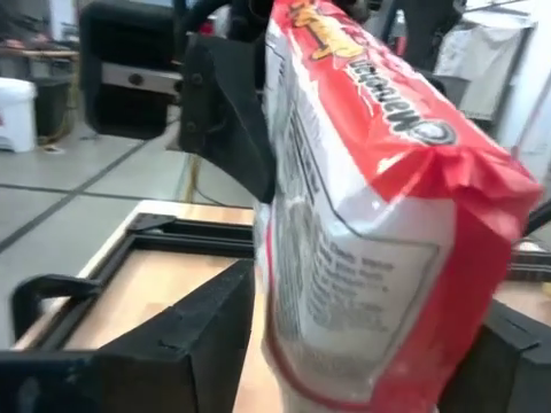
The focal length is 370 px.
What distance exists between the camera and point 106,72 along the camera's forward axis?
17.7cm

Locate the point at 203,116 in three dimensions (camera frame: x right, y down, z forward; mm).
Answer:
(-35, -44, 183)

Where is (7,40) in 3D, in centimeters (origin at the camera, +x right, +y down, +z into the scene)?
(-261.3, -162.0, 374.4)

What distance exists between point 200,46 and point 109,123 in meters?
0.06

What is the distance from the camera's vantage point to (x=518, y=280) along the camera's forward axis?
1.823 feet

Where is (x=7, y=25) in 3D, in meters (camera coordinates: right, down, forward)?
(-2.688, -1.816, 3.854)

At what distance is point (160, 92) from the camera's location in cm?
20.0

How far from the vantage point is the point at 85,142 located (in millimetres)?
3922

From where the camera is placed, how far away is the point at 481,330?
0.07 metres

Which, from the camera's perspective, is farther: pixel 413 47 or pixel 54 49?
pixel 54 49

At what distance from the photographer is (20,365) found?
0.04 metres

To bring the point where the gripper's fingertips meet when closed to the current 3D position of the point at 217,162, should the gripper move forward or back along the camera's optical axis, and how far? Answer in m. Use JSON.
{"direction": "forward", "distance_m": 0.073}

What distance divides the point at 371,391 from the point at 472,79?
4.73 meters

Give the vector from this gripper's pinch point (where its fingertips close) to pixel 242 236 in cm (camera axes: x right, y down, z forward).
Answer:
(-6.5, 2.7, 47.0)

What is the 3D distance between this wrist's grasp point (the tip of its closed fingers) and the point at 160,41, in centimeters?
14.5

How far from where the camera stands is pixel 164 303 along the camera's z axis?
0.43m

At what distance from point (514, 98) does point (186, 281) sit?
4.51 meters

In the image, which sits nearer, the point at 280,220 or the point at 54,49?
the point at 280,220

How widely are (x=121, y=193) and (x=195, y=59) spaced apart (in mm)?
2905

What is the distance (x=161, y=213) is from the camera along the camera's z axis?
644 mm

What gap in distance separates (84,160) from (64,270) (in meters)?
1.84

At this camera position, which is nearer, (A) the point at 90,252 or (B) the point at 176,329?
(B) the point at 176,329

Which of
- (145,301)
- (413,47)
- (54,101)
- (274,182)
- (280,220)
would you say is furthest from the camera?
(54,101)

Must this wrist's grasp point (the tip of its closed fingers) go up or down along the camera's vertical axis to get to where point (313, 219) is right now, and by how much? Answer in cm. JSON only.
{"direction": "up", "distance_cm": 1.8}

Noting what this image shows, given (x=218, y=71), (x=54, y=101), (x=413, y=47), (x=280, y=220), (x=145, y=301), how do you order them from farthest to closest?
(x=54, y=101)
(x=413, y=47)
(x=145, y=301)
(x=218, y=71)
(x=280, y=220)

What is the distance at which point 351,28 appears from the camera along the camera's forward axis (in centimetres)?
9.8
